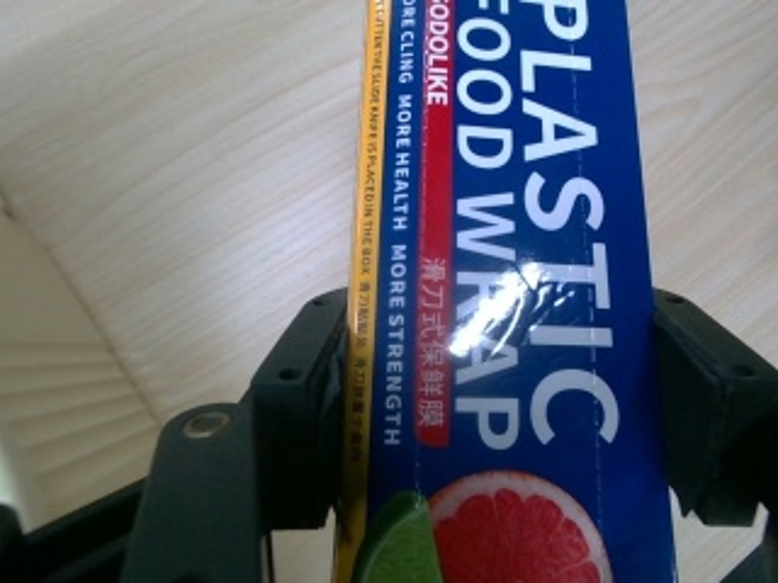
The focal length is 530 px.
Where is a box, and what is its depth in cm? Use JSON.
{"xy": [504, 489], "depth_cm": 8.1}
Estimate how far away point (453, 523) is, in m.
0.079
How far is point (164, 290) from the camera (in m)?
0.265
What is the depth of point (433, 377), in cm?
8.6
